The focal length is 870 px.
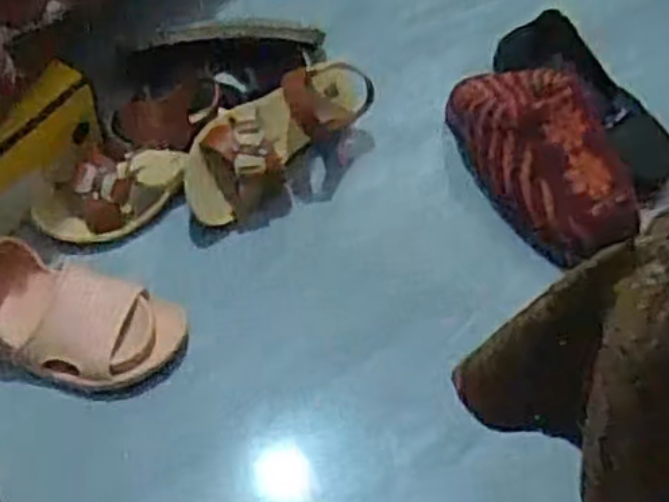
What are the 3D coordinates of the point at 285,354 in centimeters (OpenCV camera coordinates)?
(-4.5, 9.0, 78.9)

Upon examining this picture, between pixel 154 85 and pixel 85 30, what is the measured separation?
9.6cm

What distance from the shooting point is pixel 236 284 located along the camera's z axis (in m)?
0.821

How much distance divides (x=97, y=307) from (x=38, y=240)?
0.096 m

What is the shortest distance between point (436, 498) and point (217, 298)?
0.823 ft

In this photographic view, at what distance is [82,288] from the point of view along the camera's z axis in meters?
0.770

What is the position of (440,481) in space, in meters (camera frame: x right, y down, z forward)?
(0.081, 0.179, 0.730)

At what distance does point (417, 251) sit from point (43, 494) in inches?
16.03

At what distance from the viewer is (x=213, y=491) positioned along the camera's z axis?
28.70 inches

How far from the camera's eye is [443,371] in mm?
795

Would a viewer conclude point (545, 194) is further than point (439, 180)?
No

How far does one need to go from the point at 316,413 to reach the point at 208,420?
0.301ft

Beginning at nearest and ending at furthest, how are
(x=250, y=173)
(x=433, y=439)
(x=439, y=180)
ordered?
(x=433, y=439) < (x=250, y=173) < (x=439, y=180)

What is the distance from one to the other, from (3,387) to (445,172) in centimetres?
48.3

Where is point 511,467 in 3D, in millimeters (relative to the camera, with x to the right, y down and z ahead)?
(136, 167, 731)

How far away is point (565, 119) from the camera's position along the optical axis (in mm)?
822

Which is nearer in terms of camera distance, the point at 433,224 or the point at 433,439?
the point at 433,439

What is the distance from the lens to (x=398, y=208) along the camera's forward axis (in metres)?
0.899

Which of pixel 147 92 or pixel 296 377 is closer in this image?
pixel 296 377

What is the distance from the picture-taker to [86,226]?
32.55 inches

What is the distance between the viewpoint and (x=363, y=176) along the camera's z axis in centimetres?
89.8

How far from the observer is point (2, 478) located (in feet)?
2.356

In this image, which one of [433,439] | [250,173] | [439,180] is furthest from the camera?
[439,180]
